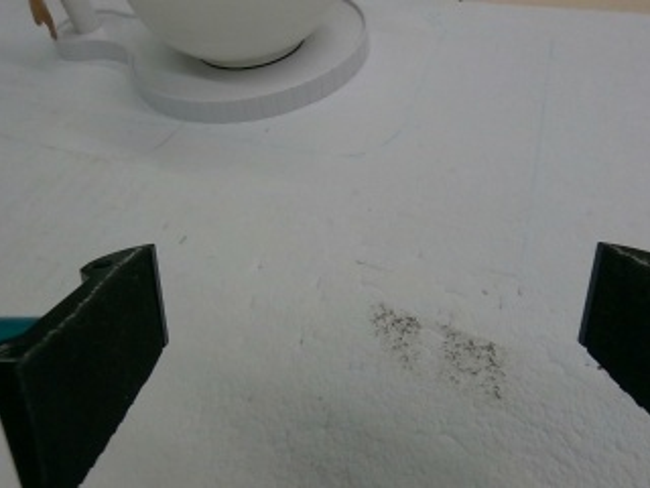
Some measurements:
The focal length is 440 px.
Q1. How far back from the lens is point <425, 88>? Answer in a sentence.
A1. I'd say 10.8 inches.

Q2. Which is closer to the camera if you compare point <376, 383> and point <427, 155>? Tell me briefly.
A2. Looks like point <376, 383>.

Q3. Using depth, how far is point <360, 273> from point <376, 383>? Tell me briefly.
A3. Roughly 1.9 inches in a straight line.

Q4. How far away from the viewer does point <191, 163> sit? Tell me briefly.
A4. 9.7 inches from the camera.

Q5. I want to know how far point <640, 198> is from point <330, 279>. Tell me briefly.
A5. Roughly 5.8 inches.

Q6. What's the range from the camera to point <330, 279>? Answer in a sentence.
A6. The camera is 7.4 inches from point <330, 279>.

